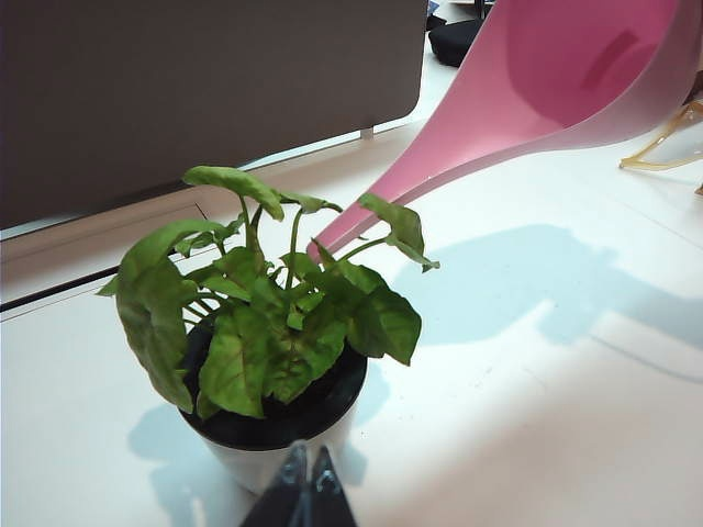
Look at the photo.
Query: From the fingertips, how far forward (along the gripper axis) is the potted plant at (x=255, y=343)?
A: 13.7 centimeters
B: 7.7 centimeters
Result: A
Query: Should the hand be moved left or right to match up with the potted plant at (x=255, y=343)?
A: left
B: right
Result: A
